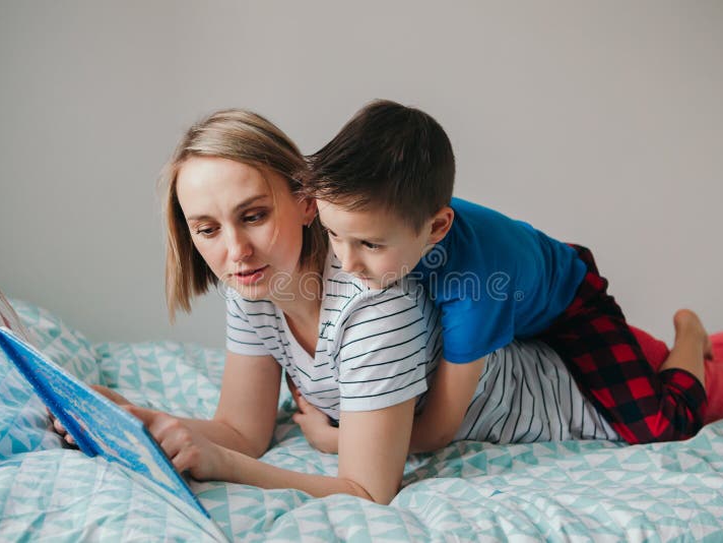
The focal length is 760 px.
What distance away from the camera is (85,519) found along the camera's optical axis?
86 centimetres

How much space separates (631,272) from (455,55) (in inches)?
37.5

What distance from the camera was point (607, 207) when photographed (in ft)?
8.11

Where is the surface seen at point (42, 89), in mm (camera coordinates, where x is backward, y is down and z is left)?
(-2083, -496, 874)

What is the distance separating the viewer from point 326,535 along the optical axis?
93cm

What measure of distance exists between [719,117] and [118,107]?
1874 millimetres

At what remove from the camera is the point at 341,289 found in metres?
1.17

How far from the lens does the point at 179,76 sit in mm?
2143

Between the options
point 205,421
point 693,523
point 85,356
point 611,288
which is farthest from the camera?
point 611,288

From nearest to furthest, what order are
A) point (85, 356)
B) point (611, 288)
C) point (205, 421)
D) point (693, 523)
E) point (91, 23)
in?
1. point (693, 523)
2. point (205, 421)
3. point (85, 356)
4. point (91, 23)
5. point (611, 288)

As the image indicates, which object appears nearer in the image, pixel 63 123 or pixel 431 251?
pixel 431 251

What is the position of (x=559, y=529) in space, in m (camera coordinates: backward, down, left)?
(-1.00, 0.34, -0.26)

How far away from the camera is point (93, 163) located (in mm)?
2162

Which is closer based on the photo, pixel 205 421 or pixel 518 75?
pixel 205 421

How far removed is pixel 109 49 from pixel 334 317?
1.32 m

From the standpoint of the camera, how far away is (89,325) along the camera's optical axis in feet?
7.52

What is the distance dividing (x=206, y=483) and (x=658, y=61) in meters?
1.99

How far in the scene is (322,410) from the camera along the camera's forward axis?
4.57 feet

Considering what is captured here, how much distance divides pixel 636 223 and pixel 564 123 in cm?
43

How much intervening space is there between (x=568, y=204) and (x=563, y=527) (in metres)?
1.59

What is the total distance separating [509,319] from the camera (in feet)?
4.07

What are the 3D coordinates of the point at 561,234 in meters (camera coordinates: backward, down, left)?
(-2.47, -0.12, -0.65)

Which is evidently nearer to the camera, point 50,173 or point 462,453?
point 462,453
